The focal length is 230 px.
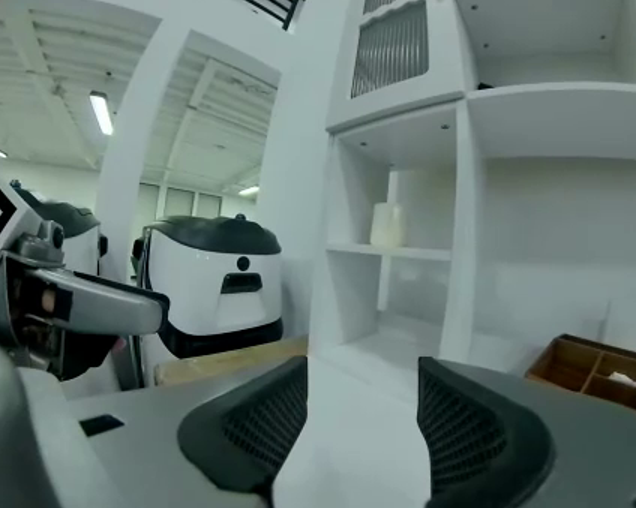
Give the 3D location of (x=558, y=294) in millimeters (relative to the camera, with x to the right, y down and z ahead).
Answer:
(508, 93, 318)

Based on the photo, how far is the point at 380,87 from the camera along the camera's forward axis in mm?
365

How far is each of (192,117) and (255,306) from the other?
2701 mm

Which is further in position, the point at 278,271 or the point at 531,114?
the point at 278,271

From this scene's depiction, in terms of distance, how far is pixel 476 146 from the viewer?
29.9 centimetres

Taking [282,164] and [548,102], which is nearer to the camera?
[548,102]

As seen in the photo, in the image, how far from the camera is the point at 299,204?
1136 millimetres

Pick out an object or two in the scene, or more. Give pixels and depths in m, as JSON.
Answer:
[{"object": "cup", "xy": [387, 225], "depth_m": 0.430}]

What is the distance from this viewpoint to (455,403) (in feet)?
0.246

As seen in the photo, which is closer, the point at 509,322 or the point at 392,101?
the point at 392,101

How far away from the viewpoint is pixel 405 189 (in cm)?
62.5

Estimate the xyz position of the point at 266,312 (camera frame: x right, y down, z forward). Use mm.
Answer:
(-213, 236, 918)

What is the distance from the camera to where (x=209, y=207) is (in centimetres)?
567.6

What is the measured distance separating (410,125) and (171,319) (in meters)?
0.872

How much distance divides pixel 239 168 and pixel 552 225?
14.872 ft

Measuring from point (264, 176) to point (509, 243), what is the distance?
1439mm

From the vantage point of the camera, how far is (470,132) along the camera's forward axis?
264 millimetres

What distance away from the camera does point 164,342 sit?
0.700m
